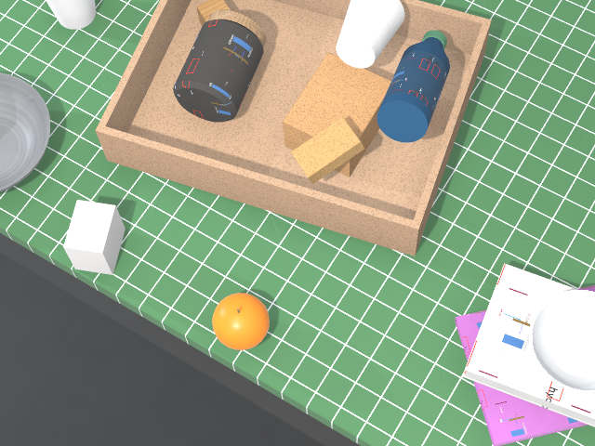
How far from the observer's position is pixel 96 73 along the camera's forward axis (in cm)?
147.4

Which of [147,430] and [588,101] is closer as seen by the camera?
[588,101]

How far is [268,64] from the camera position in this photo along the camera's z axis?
1.467 m

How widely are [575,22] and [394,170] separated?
12.71 inches

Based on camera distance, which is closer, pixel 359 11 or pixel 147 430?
pixel 359 11

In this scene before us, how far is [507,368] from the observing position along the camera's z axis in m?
1.247

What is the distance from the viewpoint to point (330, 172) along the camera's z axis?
4.583ft

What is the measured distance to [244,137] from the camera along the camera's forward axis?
142.2 cm

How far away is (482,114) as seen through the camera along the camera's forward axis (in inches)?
56.18

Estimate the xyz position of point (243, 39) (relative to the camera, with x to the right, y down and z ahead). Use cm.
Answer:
(-6.6, -22.4, 139.3)

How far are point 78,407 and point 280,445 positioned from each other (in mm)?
390

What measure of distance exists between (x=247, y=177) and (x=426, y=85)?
23.1cm

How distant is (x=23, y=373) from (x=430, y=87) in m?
1.194

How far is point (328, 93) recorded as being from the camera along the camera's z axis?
137.3 cm

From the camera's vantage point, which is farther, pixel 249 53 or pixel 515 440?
pixel 249 53

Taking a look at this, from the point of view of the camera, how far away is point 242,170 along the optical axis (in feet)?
4.333

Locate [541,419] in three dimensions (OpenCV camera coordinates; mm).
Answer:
(267, 215, 1247)

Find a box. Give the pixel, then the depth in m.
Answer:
(336,101), 1.368 m
